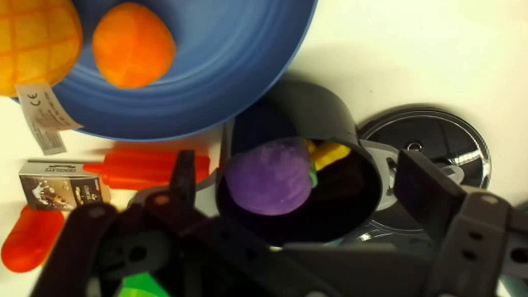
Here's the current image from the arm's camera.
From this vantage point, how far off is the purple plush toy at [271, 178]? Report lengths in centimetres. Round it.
25 centimetres
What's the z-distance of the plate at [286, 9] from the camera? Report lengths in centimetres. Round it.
25 centimetres
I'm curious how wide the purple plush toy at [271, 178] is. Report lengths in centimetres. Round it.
6 centimetres
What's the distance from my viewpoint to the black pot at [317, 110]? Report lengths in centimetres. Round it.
26 centimetres
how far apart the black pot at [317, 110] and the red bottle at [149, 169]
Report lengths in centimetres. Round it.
16 centimetres
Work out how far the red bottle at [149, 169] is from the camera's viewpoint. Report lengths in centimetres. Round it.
33 centimetres
